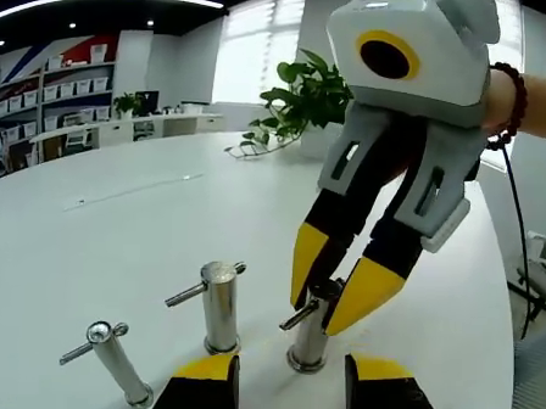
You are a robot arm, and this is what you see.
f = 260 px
From the camera's viewpoint, is the end pin near <113, 359> closer in than the spot at pixel <266, 302>? yep
Please report the distance between the lens and the spot at pixel <417, 334>. Give it in m. Number only. 0.172
I wonder if the spot at pixel <243, 326> is further away from the camera than the spot at pixel <468, 167>. yep
Find how much deeper the spot at pixel <202, 93> is than the spot at pixel <385, 346> in this image. Give it in m. Number only. 4.013
The spot at pixel <463, 379> — depth? Give it in m. Number only. 0.122
Report the point-to-point distance between the spot at pixel <468, 167> and the end pin near <113, 359>. Give it in m. Number only. 0.186
Calculate the distance from the spot at pixel <385, 346> to the spot at pixel <417, 334>. Give it in m. Number only. 0.038
